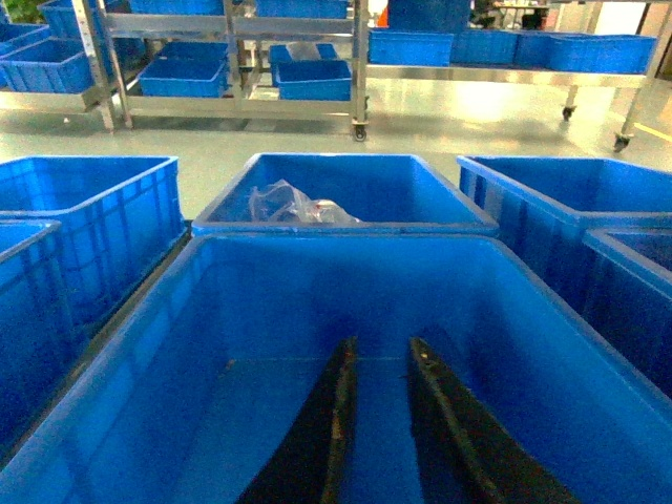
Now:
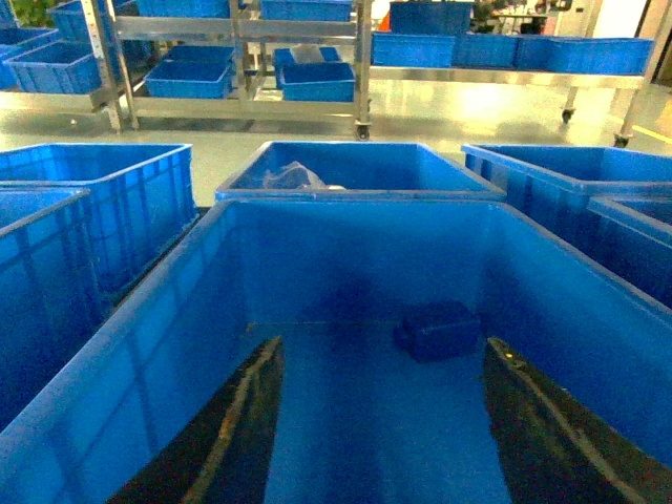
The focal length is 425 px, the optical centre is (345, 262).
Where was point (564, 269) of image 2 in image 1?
[555, 328]
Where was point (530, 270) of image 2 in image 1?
[520, 320]
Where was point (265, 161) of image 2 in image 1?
[253, 175]
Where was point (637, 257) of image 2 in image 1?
[634, 301]
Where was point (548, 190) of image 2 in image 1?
[543, 218]
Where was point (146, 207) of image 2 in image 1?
[127, 229]
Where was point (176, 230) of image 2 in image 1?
[162, 248]
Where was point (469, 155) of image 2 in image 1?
[464, 169]
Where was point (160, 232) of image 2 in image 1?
[143, 253]
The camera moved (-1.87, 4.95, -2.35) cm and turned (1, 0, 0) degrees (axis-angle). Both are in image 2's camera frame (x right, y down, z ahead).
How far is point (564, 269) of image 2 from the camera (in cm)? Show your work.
In image 1: (555, 328)
Lens distortion: small
Without the rotation = (555, 328) rotated by (-1, 0, 0) degrees = (556, 336)
Disparity in y = 336 - 269 = 67 px
Pixels from centre = 336 - 262 = 74 px
Depth = (focal length * move down - pixels from centre * move ahead) / disparity = (425 * 4.95 - 74 * (-2.35)) / 67 = (2103.75 - (-173.9)) / 67 = 2277.65 / 67 = 34.0 cm
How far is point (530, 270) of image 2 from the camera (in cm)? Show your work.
In image 1: (520, 320)
Lens distortion: small
Without the rotation = (520, 320) rotated by (-1, 0, 0) degrees = (520, 328)
Disparity in y = 328 - 270 = 58 px
Pixels from centre = 328 - 262 = 66 px
Depth = (focal length * move down - pixels from centre * move ahead) / disparity = (425 * 4.95 - 66 * (-2.35)) / 58 = (2103.75 - (-155.1)) / 58 = 2258.85 / 58 = 38.9 cm
